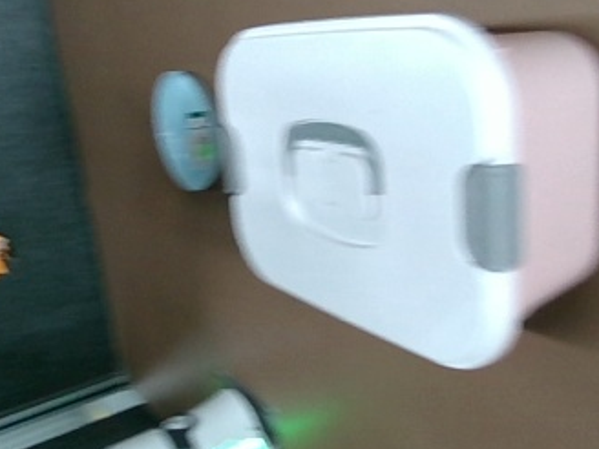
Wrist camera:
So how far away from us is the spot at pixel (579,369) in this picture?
59.3 centimetres
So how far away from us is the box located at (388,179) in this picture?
49.5 centimetres
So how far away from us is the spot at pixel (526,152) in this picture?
42.2 centimetres
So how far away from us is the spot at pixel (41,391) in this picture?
173.7 centimetres
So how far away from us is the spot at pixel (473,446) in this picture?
73.0 centimetres
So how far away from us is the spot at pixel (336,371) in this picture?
91.6 centimetres
